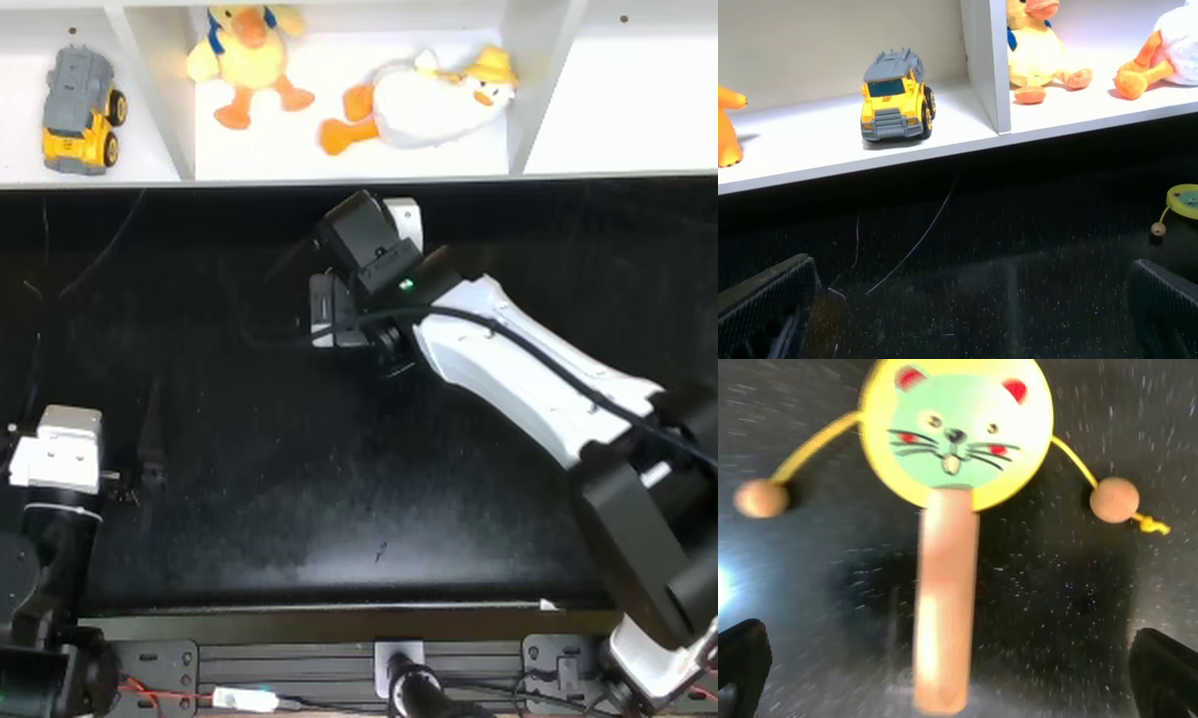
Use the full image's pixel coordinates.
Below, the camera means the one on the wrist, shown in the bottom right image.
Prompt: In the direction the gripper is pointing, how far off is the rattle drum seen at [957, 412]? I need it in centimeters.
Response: approximately 1.8cm

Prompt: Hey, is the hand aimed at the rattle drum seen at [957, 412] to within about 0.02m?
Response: no

